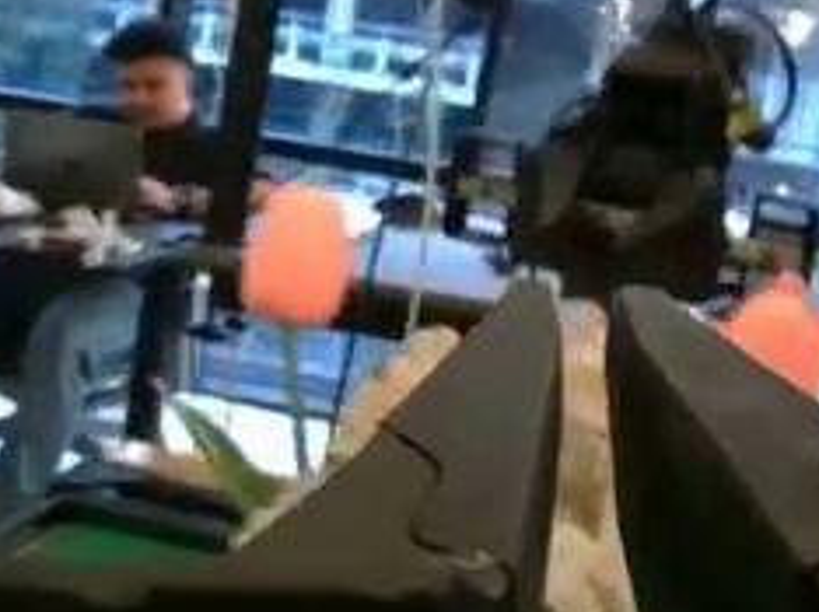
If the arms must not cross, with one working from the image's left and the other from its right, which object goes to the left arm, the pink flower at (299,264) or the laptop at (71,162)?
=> The laptop.
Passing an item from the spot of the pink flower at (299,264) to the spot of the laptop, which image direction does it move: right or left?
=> Left.
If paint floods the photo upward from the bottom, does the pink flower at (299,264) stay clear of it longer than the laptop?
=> No.
